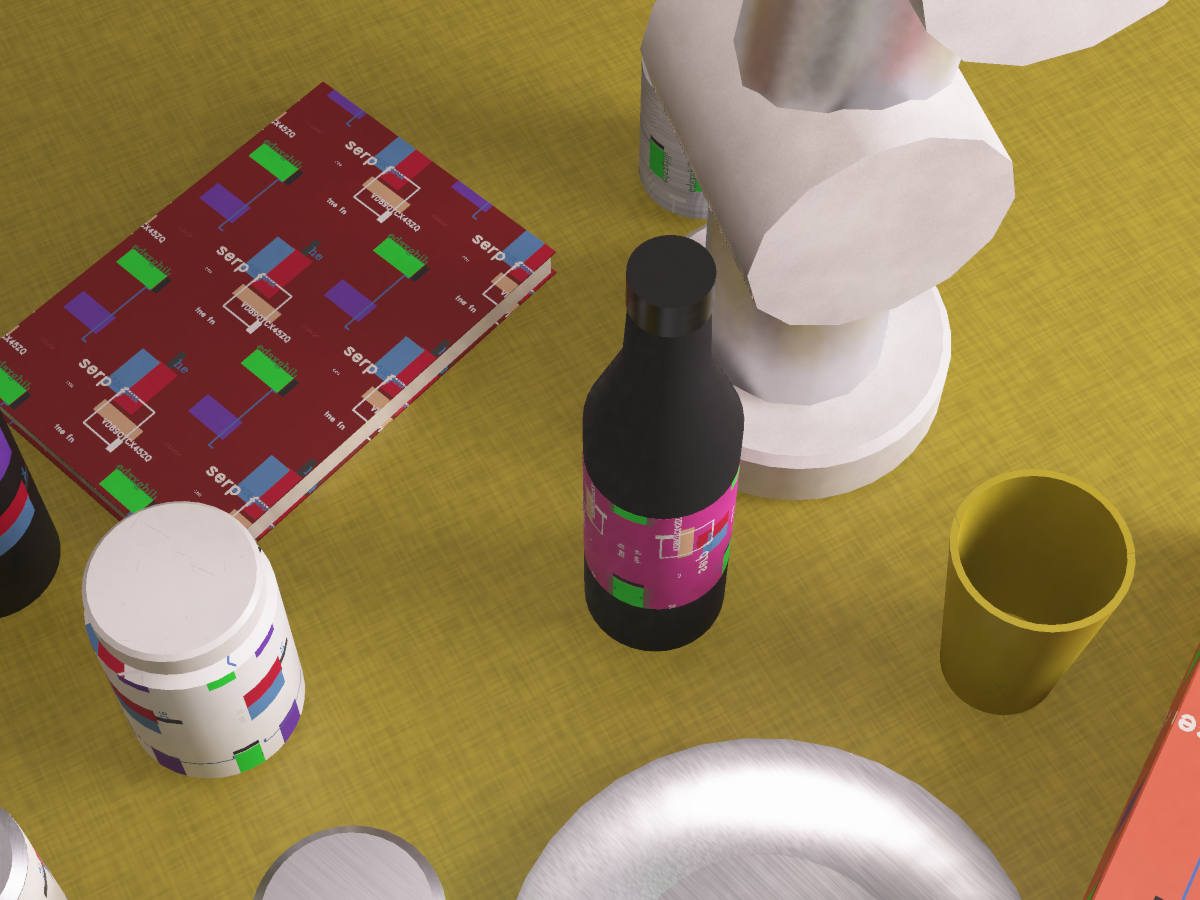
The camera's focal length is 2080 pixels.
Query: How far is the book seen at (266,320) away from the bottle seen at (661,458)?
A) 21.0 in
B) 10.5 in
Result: B)
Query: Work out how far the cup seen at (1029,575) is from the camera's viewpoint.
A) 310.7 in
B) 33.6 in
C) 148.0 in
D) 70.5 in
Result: B)
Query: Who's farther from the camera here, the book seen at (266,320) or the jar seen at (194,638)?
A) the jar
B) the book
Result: B)
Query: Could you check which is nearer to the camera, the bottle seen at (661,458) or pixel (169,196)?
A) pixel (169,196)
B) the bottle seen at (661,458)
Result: B)
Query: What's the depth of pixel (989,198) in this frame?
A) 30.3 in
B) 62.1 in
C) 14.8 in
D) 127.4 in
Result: A)
